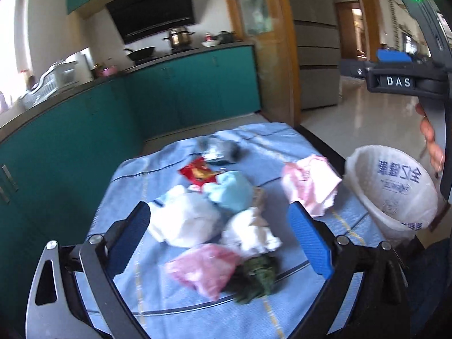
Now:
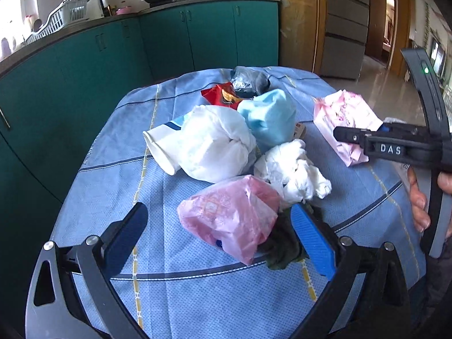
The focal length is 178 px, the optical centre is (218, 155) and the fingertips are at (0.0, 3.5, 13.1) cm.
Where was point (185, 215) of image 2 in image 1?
[169, 271]
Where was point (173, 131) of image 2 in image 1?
[159, 209]
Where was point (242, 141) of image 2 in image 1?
[205, 217]
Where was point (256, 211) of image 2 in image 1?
[214, 267]
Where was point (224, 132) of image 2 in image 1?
[191, 214]
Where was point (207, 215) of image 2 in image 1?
[182, 271]
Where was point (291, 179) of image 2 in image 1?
[244, 241]
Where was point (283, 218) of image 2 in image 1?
[242, 268]
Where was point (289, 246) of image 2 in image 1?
[249, 287]
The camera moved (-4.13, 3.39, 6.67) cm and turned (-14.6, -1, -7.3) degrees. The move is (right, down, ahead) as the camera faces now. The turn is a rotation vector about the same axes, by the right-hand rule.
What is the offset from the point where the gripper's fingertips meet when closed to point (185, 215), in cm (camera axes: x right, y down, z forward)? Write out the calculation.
In image 1: (169, 271)
Lens distortion: too large to triangulate
Depth ~ 12.7 cm
Right of the camera ~ -2.5 cm
Down from the camera ~ 4.6 cm
From the fingertips = (right, down, depth) - fingertips = (-2.5, 4.6, 12.7) - (0.0, 3.5, 13.1) = (-2.5, 1.1, -0.4) cm
Is that point where the fingertips would close? maybe
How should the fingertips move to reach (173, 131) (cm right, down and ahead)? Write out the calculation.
In image 1: (159, 209)
Lens distortion: too large to triangulate
Depth ~ 21.1 cm
Right of the camera ~ -5.5 cm
Down from the camera ~ -2.9 cm
From the fingertips = (right, down, depth) - fingertips = (-5.5, -2.9, 21.1) - (0.0, 3.5, 13.1) = (-5.5, -6.4, 8.0) cm
Is that point where the fingertips would close? no
